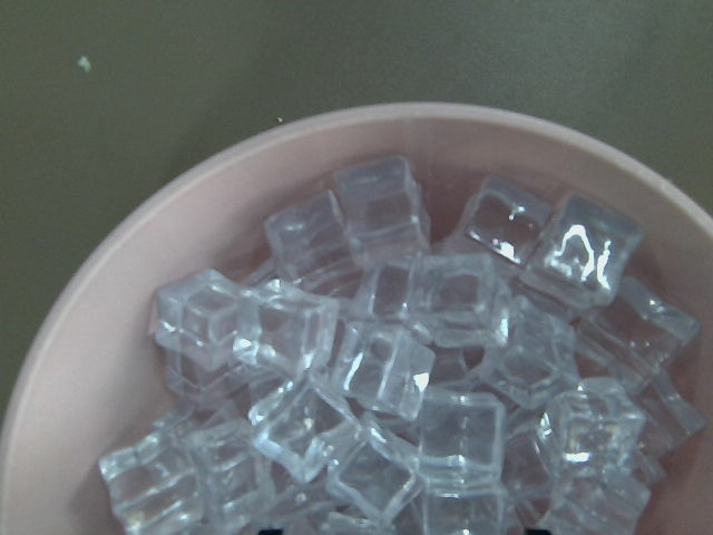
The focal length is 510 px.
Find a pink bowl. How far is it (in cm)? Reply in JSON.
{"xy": [90, 392], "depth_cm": 14.0}
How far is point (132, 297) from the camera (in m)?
0.14
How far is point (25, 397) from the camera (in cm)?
11.6
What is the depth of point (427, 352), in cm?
15.3
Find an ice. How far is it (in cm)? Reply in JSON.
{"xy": [577, 262], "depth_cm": 13.9}
